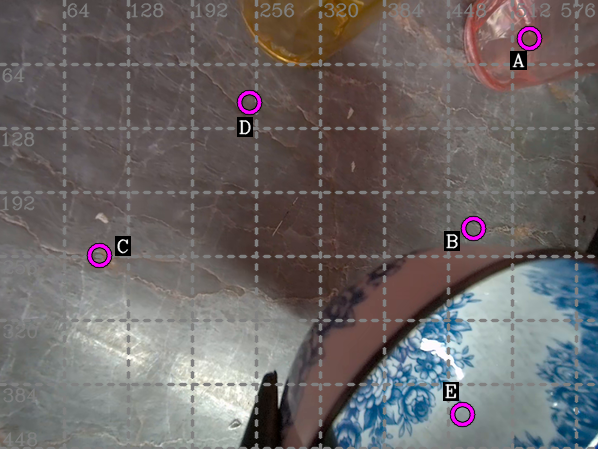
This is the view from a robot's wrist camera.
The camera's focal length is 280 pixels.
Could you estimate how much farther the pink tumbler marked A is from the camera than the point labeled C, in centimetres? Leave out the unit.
2.0

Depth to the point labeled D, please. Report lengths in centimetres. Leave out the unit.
15.0

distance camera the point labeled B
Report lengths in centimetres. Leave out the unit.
19.8

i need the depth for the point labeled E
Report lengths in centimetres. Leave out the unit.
12.0

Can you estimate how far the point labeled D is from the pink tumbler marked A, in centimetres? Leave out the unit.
15.1

